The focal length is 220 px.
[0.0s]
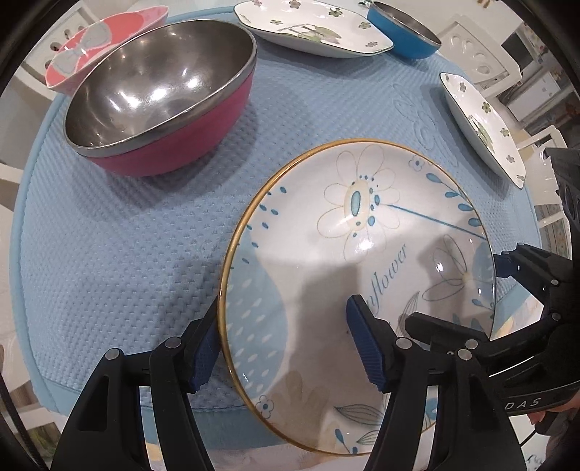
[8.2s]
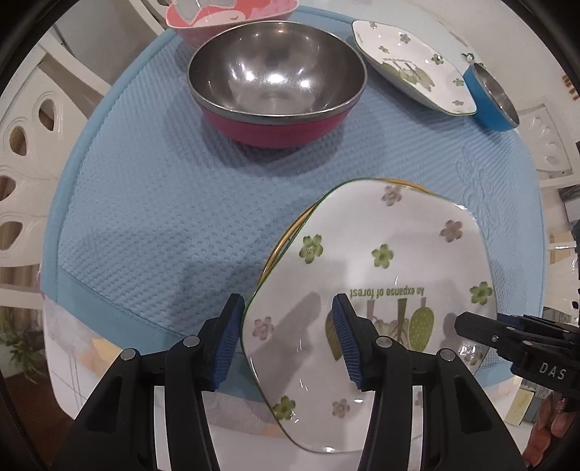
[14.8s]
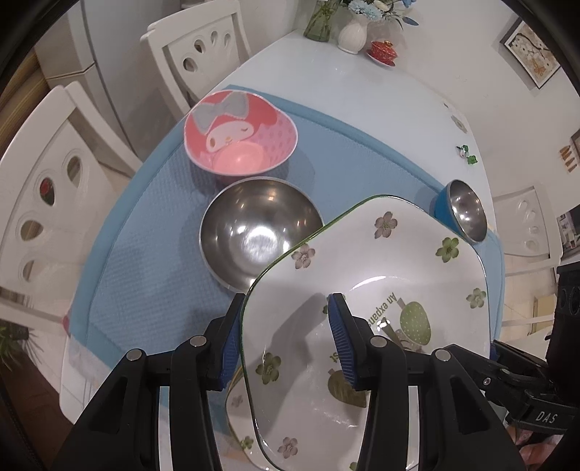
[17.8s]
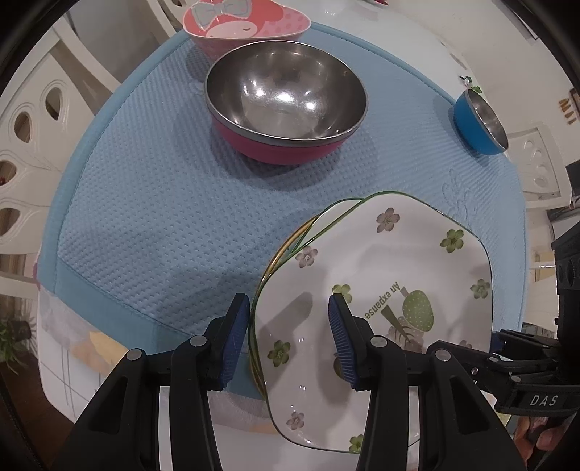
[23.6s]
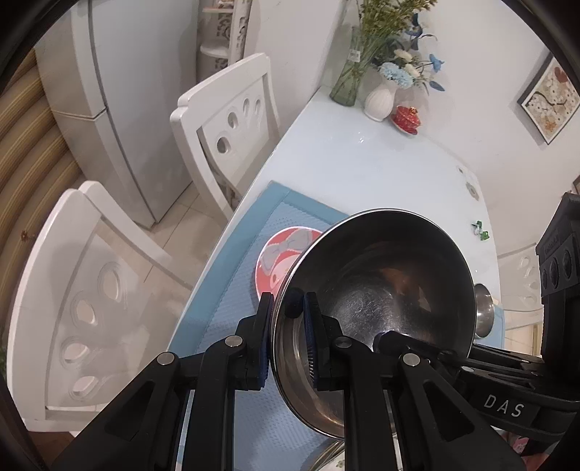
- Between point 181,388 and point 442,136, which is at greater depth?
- point 442,136
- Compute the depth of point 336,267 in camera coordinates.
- ~13.5 cm
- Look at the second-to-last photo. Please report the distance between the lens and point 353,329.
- ~8.4 cm
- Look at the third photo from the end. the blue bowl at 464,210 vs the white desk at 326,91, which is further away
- the white desk
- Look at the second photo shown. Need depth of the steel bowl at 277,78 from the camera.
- ~13.8 cm
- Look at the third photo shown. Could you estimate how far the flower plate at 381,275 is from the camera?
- ~15.8 cm
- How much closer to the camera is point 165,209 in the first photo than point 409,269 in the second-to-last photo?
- 4.6 cm
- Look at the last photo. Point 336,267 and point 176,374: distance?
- ~10.6 cm
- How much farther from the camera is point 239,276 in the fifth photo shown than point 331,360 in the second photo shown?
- 15.9 cm
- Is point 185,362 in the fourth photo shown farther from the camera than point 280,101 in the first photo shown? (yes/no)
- no
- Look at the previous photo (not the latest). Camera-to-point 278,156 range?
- ~12.3 cm
